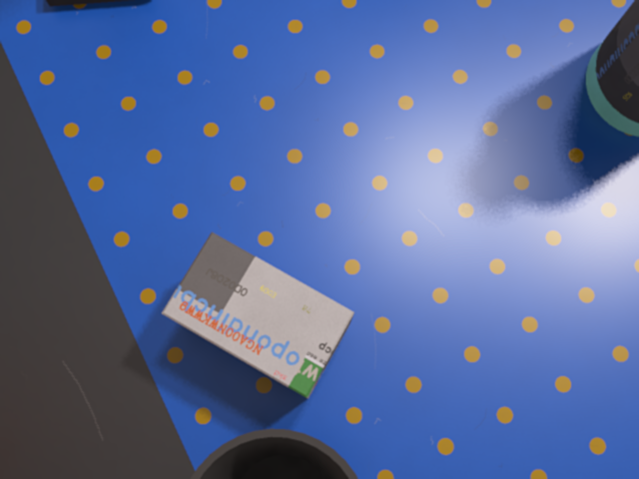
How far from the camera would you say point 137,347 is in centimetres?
38.0

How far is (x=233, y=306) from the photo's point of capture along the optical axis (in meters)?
0.328

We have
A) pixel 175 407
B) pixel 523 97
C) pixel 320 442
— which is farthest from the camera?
pixel 523 97

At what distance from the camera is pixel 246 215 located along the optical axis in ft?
1.290

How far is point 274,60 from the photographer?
0.410m

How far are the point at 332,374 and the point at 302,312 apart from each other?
61 millimetres

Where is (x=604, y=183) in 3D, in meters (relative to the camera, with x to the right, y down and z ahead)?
(0.145, -0.029, 0.397)

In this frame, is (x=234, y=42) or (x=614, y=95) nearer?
(x=614, y=95)

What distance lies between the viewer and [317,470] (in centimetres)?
36.4

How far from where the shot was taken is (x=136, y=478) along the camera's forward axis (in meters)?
0.367

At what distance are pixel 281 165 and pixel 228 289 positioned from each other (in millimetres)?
93

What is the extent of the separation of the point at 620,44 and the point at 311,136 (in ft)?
0.504

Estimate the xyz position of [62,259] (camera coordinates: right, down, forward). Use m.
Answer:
(-0.128, 0.010, 0.389)

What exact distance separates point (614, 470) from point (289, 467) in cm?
15.3

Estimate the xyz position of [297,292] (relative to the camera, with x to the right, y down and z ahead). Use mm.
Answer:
(-9, 23, 330)

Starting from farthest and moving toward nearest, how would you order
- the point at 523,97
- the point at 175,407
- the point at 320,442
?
1. the point at 523,97
2. the point at 175,407
3. the point at 320,442

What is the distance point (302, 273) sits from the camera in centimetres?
38.7

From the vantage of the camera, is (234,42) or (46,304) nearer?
(46,304)

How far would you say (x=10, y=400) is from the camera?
1.229ft

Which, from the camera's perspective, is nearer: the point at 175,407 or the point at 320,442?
the point at 320,442

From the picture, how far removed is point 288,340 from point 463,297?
0.104 metres

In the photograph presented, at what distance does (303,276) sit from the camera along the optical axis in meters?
0.387

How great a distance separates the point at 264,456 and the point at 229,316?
0.243 ft
